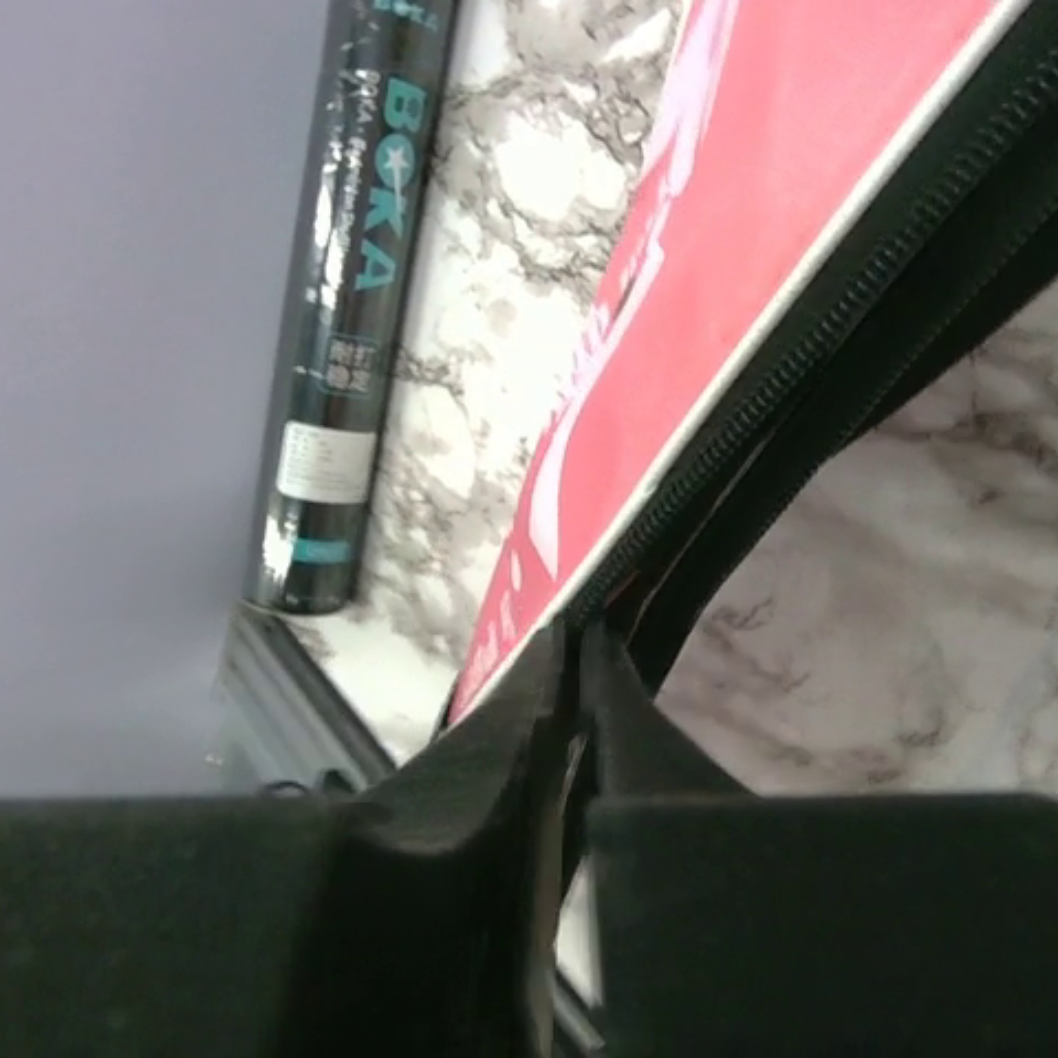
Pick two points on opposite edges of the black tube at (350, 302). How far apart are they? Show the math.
True size ≈ 6.3 cm
Edge pixels: (288, 293), (399, 310)
Apparent size = √((399 - 288)² + (310 - 293)²) = 112 px
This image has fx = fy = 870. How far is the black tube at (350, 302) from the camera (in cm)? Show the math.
Depth = focal length × true size / apparent size = 870 × 6.3 / 112 = 48.9 cm
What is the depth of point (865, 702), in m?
0.305
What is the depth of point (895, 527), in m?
0.298
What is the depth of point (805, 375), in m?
0.123
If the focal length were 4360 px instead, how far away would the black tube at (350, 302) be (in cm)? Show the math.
Depth = focal length × true size / apparent size = 4360 × 6.3 / 112 = 245.2 cm
